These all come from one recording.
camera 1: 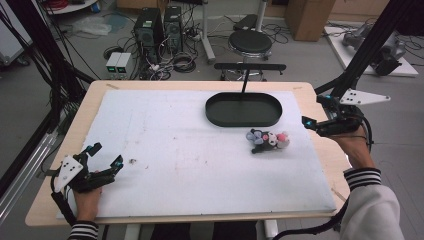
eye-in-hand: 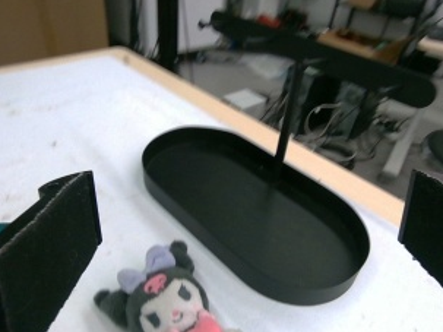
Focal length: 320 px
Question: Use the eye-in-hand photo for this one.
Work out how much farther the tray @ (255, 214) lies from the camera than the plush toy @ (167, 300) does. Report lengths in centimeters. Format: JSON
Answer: {"estimate_cm": 15.1}

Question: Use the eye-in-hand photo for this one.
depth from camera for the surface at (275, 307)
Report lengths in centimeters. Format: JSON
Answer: {"estimate_cm": 29.2}

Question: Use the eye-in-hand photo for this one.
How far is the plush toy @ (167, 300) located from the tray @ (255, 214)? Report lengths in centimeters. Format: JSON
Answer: {"estimate_cm": 17.5}

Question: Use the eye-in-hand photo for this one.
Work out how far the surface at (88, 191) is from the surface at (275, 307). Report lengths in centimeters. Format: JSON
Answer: {"estimate_cm": 25.6}

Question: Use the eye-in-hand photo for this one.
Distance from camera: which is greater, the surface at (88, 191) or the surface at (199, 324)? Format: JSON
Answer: {"estimate": "surface at (199, 324)"}

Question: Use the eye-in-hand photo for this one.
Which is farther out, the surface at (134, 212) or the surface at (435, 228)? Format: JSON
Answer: {"estimate": "surface at (134, 212)"}

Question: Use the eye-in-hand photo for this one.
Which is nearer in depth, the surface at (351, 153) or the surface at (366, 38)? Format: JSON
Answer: {"estimate": "surface at (351, 153)"}

